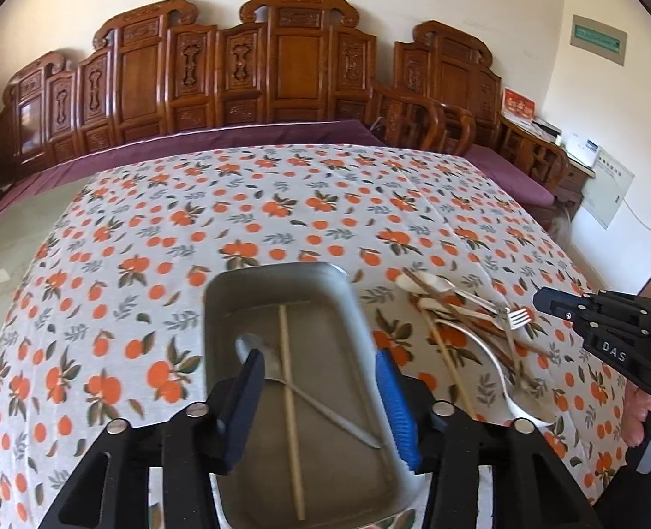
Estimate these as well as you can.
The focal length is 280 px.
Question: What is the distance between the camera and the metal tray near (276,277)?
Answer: Estimated at 25.3 centimeters.

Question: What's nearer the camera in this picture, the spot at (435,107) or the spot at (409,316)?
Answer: The spot at (409,316) is closer to the camera.

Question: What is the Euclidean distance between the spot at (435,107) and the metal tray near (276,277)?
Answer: 76.4 centimeters

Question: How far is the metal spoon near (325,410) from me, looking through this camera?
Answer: The camera is 20.4 centimeters from the metal spoon near (325,410).

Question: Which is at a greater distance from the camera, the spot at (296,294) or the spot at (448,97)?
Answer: The spot at (448,97) sits farther back.

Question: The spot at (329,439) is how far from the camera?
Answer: About 18.9 centimeters.

